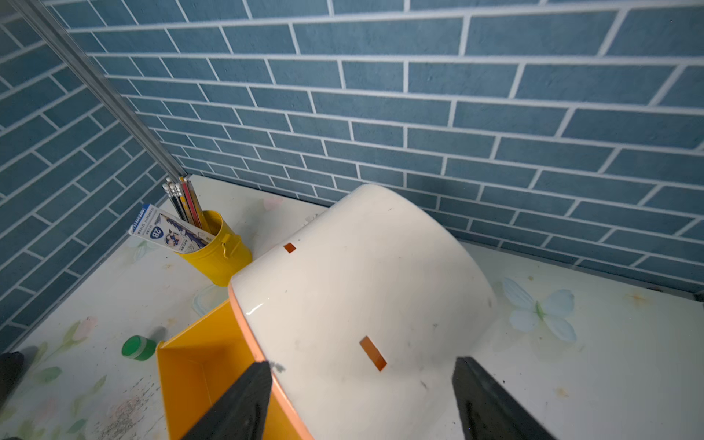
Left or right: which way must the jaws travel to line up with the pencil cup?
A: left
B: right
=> A
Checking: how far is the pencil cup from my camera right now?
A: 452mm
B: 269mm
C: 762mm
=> A
